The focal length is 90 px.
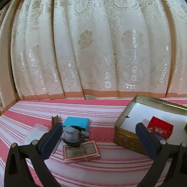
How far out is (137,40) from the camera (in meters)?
0.269

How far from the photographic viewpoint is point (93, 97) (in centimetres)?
41.4

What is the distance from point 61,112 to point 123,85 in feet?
0.920

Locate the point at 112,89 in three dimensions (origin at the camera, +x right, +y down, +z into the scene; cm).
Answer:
(8.1, -1.8, 37.4)

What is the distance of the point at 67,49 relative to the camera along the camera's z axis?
12.00 inches

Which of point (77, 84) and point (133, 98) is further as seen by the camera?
point (77, 84)

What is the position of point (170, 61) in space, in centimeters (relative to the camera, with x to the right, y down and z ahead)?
(34.7, -15.7, 26.9)

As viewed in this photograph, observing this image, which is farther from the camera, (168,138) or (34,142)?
(168,138)

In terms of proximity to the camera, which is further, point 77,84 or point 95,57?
point 77,84

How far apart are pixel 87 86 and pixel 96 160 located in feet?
1.027

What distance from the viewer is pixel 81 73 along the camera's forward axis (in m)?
0.389

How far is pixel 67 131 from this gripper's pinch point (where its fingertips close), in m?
0.079

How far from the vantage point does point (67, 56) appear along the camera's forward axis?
0.316 metres

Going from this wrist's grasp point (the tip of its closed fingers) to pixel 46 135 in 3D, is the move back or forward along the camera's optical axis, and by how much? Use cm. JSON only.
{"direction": "back", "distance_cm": 5.4}

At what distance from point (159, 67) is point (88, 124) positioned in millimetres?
381

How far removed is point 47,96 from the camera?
0.429m

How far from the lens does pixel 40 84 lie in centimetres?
40.5

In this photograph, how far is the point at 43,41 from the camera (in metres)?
0.294

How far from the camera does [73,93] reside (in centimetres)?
39.9

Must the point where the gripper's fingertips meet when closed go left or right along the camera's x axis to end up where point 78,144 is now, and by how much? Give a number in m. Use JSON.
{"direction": "left", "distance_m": 0.041}

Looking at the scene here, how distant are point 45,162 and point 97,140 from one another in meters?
0.140

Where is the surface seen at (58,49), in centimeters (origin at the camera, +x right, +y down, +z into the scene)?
(-14.2, -17.8, 30.3)

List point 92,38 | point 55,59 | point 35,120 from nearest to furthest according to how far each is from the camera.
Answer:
point 35,120
point 92,38
point 55,59

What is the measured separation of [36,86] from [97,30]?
0.402 metres

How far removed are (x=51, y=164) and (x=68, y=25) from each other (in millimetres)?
466

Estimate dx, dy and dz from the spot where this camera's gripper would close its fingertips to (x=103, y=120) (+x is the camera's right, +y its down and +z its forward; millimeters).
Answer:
(23, 42, 133)

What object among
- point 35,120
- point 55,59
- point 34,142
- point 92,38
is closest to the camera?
point 34,142
